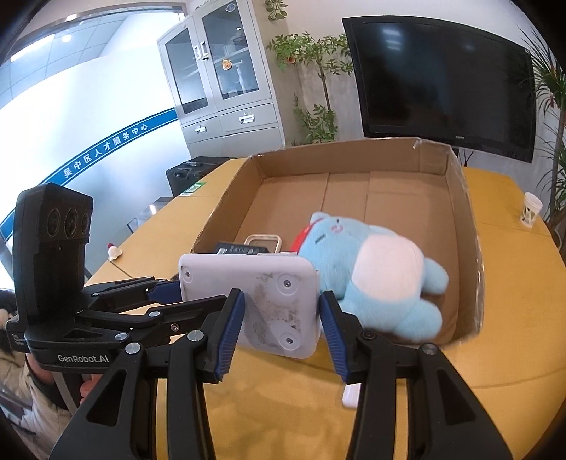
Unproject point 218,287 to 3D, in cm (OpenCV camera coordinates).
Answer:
(-3.8, 3.3, 12.8)

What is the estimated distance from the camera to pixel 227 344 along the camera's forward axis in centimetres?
7.7

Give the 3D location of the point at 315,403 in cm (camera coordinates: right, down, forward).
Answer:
(4.2, 20.2, 19.7)

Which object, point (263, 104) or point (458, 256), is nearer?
point (458, 256)

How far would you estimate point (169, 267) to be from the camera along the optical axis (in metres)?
0.46

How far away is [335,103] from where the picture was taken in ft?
3.82

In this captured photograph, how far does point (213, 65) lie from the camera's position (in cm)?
95.1

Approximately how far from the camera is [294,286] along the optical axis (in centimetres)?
11.0

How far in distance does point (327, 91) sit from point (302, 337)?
1.42 meters

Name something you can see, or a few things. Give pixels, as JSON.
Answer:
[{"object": "red band", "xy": [301, 238]}]

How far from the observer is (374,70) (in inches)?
29.27

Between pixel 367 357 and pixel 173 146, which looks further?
pixel 173 146

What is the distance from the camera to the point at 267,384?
229mm

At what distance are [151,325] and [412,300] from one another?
215 mm

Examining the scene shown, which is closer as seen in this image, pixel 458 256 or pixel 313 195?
pixel 458 256

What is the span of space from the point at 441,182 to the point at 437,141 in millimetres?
801

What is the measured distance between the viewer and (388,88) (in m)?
0.78

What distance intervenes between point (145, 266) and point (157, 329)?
0.48 m
